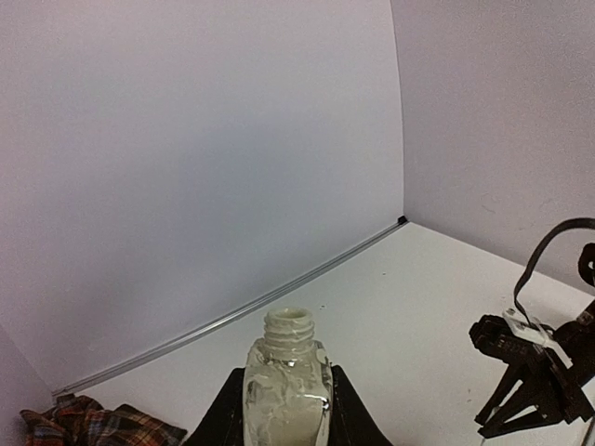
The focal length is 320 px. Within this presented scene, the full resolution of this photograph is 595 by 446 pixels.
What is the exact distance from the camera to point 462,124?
739mm

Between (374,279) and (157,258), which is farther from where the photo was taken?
(374,279)

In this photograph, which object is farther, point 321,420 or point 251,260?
point 251,260

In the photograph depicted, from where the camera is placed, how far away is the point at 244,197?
675 mm

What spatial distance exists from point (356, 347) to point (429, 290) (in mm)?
238

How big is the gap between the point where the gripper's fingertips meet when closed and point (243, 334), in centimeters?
59.9

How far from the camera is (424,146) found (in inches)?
34.37

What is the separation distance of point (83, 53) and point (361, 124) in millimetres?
671

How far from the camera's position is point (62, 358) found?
0.520 m

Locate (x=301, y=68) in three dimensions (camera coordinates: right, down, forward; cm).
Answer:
(2.7, -33.4, 65.8)

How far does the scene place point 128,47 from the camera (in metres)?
0.453

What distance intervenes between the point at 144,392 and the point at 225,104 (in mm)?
596

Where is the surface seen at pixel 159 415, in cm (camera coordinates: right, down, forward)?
(-23.7, 36.3, 46.7)

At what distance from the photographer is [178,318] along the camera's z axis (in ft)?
2.171

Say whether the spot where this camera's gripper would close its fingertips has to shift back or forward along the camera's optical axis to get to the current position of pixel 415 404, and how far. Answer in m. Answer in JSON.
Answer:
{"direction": "forward", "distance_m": 0.335}

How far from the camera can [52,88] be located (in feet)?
1.312

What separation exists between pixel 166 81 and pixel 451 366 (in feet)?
2.401

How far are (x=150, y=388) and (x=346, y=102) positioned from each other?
2.602 ft

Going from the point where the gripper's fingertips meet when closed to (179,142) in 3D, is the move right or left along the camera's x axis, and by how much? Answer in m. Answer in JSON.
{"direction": "left", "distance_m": 0.207}

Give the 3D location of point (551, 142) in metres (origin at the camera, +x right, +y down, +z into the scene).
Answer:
(0.608, -0.173, 0.546)

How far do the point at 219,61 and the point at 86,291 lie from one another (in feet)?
1.711

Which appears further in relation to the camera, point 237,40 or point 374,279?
point 374,279

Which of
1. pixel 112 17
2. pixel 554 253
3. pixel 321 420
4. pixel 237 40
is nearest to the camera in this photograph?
pixel 321 420

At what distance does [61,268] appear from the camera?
489 mm

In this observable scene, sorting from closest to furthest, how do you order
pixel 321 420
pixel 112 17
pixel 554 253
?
pixel 321 420 → pixel 112 17 → pixel 554 253

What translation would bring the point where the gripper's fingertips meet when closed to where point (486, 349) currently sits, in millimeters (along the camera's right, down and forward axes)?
(149, 49, 100)

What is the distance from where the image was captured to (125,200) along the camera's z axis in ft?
1.749
